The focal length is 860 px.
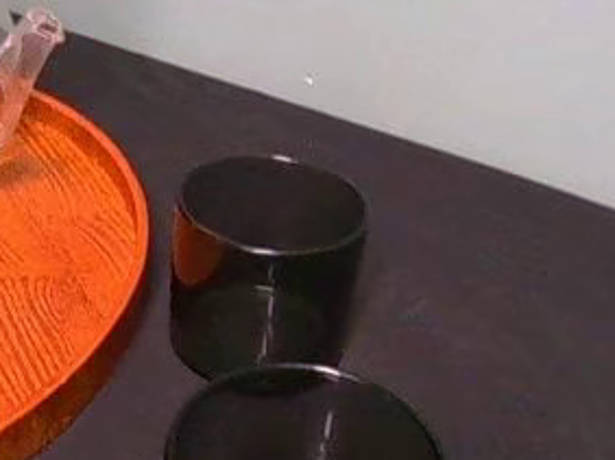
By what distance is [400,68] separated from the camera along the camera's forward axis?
1.584 ft

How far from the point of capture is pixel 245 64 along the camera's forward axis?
1.729 ft

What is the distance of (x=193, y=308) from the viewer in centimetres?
28.9

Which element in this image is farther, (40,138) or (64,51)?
(64,51)

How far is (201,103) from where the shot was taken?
19.51 inches

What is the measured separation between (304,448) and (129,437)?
6.7 centimetres

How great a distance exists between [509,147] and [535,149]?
0.014 meters

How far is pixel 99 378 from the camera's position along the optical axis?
0.923ft

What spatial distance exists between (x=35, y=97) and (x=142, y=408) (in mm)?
212

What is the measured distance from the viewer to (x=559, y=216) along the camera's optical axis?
1.410ft

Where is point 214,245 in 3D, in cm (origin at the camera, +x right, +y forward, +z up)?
(-2.9, 26.9, -0.5)

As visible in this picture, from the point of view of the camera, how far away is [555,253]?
400 mm

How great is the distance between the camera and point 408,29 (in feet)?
1.549

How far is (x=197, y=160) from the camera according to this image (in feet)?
1.420

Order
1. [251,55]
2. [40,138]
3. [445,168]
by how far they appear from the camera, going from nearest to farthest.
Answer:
1. [40,138]
2. [445,168]
3. [251,55]

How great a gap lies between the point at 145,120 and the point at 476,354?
232mm

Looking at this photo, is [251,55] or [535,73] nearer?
[535,73]

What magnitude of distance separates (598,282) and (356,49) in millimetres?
194

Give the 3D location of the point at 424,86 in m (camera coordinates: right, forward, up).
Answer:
(0.063, 0.481, 0.078)

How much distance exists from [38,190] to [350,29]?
0.201 metres

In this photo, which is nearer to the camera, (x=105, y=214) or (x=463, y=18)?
(x=105, y=214)

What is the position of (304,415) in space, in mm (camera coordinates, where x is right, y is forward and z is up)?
(-1, 227, -50)

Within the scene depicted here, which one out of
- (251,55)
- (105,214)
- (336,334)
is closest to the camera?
(336,334)
